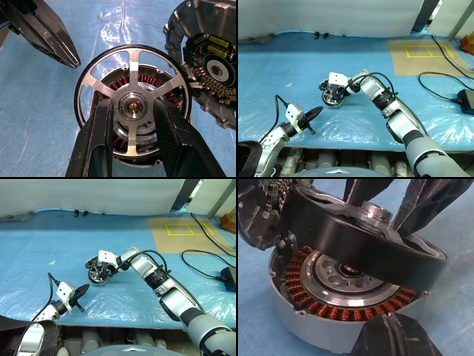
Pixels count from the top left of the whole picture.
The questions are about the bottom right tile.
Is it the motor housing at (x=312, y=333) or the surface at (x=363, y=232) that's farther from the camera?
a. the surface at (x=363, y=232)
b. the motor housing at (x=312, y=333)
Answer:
b. the motor housing at (x=312, y=333)
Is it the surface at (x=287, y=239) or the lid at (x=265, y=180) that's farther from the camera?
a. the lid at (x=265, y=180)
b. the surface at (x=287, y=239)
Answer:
b. the surface at (x=287, y=239)
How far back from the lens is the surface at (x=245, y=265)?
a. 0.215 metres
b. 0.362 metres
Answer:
a. 0.215 metres
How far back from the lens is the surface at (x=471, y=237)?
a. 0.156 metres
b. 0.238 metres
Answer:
b. 0.238 metres
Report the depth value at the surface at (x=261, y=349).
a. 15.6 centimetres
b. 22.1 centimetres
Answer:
a. 15.6 centimetres
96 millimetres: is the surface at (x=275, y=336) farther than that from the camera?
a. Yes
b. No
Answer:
a. Yes
